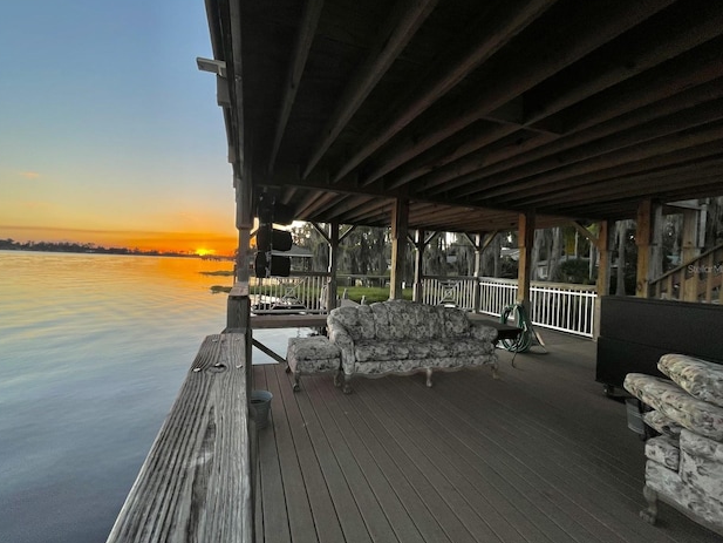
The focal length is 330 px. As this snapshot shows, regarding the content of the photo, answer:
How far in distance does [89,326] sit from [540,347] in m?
14.3

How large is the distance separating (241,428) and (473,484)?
78.6 inches

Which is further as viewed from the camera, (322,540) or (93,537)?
(93,537)

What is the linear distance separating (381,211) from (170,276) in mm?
16210

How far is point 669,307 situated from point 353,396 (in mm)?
2995

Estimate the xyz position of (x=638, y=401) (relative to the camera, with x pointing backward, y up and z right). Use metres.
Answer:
(-2.69, -1.03, 2.19)

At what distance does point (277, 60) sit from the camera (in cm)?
199

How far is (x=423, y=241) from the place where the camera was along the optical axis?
9689 mm

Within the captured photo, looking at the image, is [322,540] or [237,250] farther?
[237,250]

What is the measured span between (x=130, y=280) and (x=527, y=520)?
2197cm

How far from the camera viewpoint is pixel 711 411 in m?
1.47

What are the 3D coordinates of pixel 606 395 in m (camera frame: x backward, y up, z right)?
(-3.65, -1.34, 2.63)

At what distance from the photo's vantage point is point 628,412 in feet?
8.54

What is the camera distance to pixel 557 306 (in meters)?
7.61

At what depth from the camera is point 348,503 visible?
1.89 meters

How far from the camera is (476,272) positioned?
973cm

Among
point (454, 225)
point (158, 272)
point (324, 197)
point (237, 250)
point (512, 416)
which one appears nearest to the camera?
point (512, 416)

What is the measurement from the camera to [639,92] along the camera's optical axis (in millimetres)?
2117

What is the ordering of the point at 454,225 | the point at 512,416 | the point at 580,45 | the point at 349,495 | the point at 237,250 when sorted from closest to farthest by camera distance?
the point at 580,45 → the point at 349,495 → the point at 512,416 → the point at 237,250 → the point at 454,225

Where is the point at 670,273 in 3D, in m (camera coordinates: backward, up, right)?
(-5.05, -0.03, 4.61)

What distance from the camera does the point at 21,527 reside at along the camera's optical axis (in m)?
3.53

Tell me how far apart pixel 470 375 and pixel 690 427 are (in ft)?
9.40

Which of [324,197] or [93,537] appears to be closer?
[93,537]
